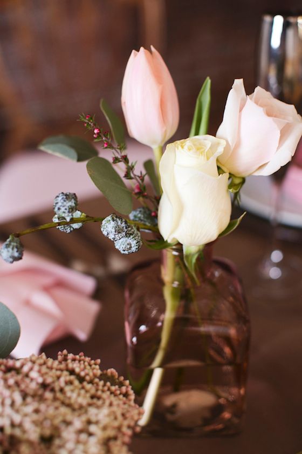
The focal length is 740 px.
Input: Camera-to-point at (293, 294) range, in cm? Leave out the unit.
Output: 54.7
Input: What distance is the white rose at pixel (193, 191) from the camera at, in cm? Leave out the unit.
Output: 34.7
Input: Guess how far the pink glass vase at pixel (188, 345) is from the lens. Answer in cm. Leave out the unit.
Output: 43.0
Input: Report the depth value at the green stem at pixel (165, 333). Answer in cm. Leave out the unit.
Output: 42.9
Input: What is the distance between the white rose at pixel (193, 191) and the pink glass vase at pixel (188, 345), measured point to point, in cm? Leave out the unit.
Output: 11.9
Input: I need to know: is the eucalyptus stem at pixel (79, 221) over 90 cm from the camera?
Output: No.
